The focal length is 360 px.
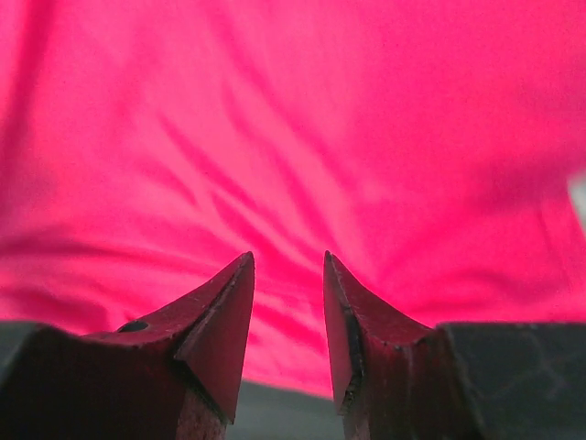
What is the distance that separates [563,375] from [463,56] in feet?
0.61

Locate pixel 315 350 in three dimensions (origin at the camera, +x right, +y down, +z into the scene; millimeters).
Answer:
(12, 102, 276)

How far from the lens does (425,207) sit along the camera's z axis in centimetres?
21.5

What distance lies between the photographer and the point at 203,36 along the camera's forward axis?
0.691ft

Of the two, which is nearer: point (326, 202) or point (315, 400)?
point (326, 202)

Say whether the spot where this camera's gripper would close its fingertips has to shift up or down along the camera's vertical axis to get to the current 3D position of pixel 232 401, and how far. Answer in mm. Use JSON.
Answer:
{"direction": "down", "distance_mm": 37}

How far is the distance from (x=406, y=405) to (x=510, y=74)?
0.19 metres

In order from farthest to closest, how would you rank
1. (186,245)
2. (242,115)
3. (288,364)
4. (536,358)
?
1. (288,364)
2. (186,245)
3. (242,115)
4. (536,358)

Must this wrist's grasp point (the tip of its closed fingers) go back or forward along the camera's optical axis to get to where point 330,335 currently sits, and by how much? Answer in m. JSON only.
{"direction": "back", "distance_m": 0.035}

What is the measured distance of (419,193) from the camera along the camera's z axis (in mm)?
212

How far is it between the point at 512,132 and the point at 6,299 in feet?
1.48

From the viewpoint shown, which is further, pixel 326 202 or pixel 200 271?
pixel 200 271

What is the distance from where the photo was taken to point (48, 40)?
0.24 meters

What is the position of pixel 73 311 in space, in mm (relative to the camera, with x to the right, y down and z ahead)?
(-214, 88, 336)

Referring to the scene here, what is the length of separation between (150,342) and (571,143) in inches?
8.40

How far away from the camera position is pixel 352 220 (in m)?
0.23

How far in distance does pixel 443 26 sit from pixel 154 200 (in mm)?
213

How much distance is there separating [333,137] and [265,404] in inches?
9.58

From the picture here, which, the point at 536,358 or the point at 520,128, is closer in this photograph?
the point at 536,358

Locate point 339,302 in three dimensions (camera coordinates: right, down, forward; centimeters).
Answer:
(1.0, 2.2, 9.4)

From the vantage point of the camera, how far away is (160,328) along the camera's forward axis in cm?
7.4

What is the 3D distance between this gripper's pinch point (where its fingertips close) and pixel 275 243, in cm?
10.1

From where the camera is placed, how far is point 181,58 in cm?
22.0

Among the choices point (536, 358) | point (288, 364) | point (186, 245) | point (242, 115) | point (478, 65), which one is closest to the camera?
point (536, 358)

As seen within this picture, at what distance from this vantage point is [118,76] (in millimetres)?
234

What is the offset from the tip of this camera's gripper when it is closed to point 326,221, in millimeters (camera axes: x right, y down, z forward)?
(22, -16, 84)

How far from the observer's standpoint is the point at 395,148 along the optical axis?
0.677ft
